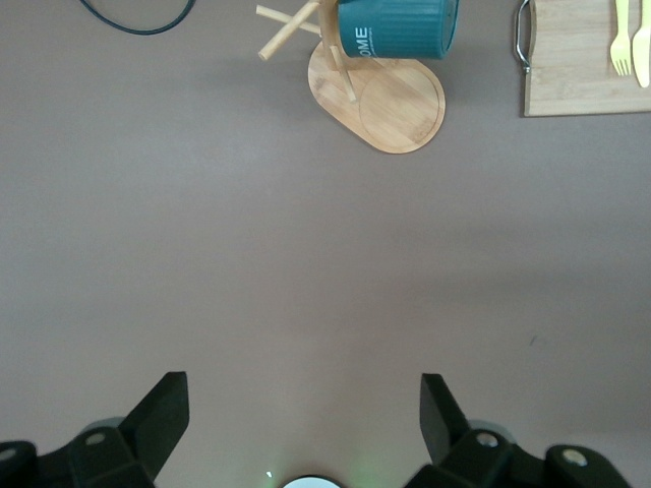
the small dark teal cup left-right relation to gripper = right
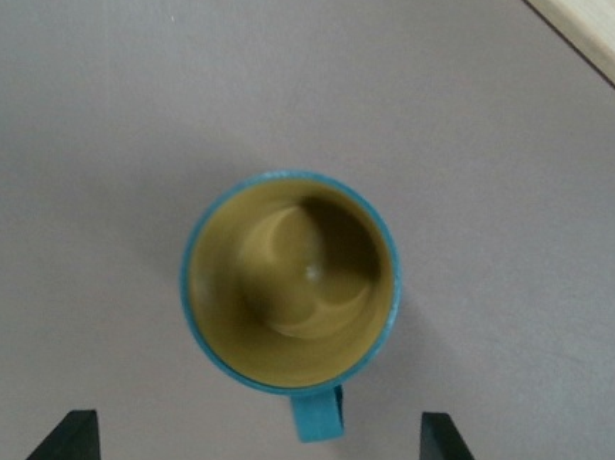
the small handle left-right relation to gripper = right
